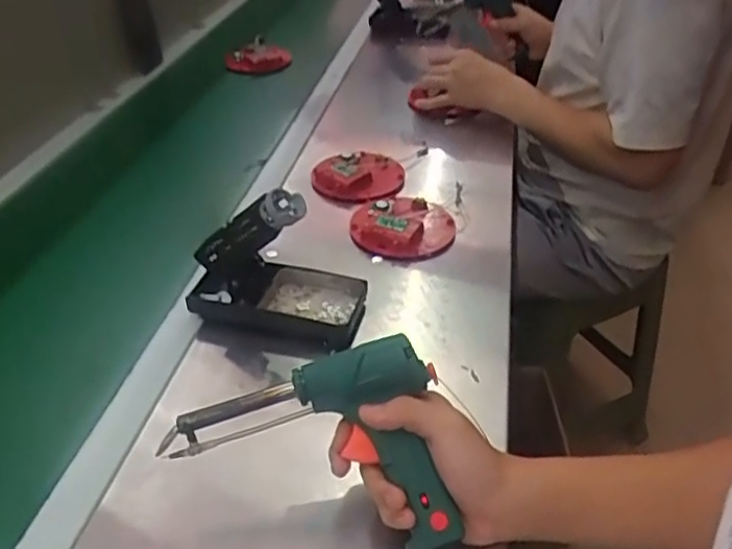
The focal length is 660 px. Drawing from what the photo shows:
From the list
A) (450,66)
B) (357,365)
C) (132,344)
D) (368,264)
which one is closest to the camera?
(357,365)

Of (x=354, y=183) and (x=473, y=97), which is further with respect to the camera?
(x=473, y=97)

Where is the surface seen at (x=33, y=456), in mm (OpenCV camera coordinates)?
(-573, 314, 1142)

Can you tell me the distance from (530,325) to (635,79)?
39.3 centimetres

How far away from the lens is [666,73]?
773 millimetres

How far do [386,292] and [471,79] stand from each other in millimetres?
447

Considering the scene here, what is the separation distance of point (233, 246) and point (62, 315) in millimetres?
637

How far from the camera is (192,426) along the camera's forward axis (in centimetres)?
45.9

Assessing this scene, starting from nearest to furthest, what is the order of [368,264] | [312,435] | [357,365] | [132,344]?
[357,365], [312,435], [368,264], [132,344]

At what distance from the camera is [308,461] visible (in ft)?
1.750

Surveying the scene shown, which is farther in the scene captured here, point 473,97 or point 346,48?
point 346,48

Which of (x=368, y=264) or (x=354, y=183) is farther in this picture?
(x=354, y=183)

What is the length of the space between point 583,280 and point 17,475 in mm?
994

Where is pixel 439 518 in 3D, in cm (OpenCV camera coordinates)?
(4.9, 16.1, 43.7)

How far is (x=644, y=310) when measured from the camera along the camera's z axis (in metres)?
1.172

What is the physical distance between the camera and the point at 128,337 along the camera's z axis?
135.2cm

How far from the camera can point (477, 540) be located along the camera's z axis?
0.458 metres

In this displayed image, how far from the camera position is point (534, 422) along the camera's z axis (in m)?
1.074

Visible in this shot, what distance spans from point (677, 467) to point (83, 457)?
1.498 ft

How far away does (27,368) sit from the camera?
3.595ft

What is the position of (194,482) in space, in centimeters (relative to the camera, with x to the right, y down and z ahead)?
(-13.3, 16.1, 51.3)

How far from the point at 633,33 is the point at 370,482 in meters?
0.604

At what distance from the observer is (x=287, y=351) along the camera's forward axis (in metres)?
0.637
